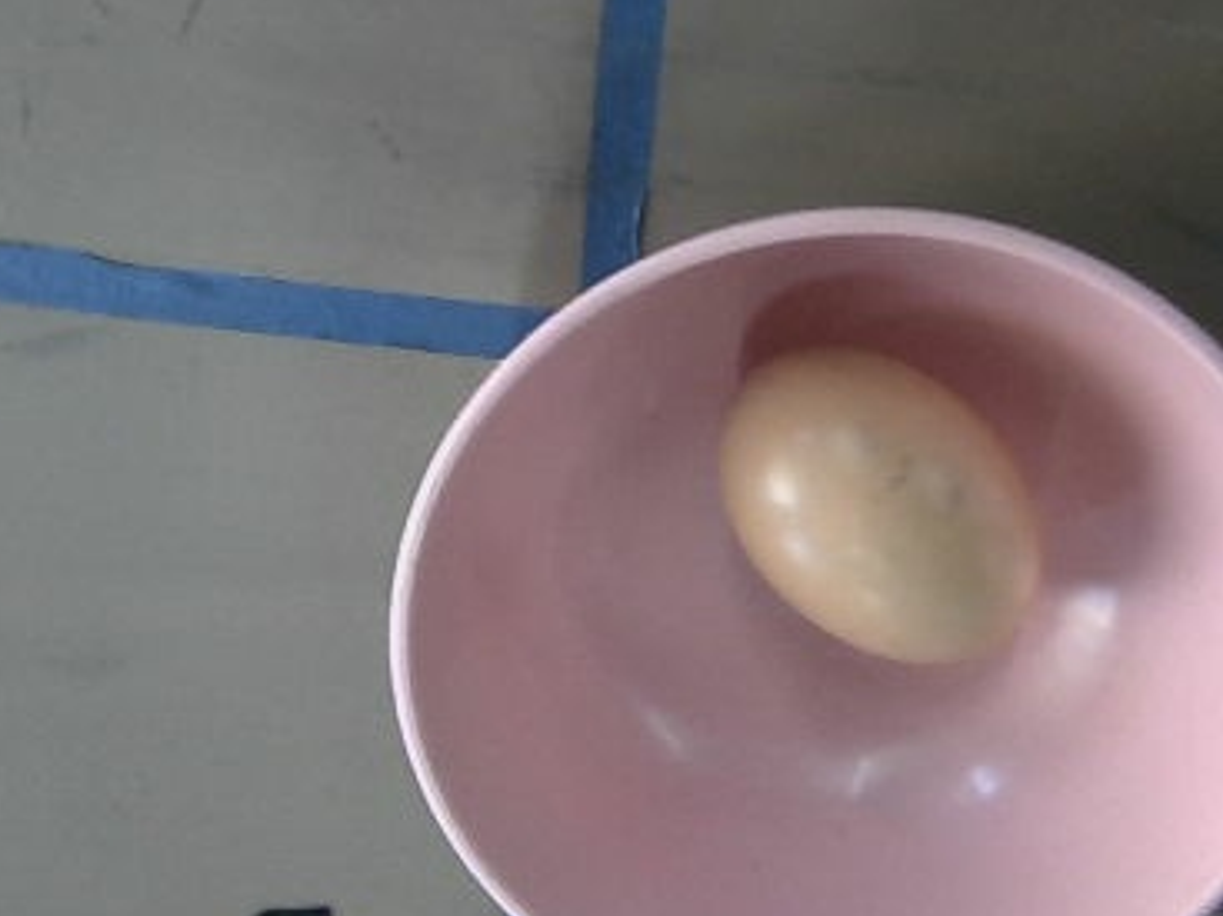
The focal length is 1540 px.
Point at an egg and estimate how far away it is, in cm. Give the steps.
Pixel: (881, 501)
Edge pixels: (725, 426), (1035, 581)
Size in pixels = √((1035 - 725)² + (581 - 426)²) = 347 px
Real size ≈ 5.6 cm
Depth = focal length × real size / size in pixels = 1540 × 5.6 / 347 = 24.9 cm
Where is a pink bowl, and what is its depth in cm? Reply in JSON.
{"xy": [671, 861], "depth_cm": 26.0}
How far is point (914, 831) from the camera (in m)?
0.267
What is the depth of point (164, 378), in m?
0.276
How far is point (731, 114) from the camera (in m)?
0.257
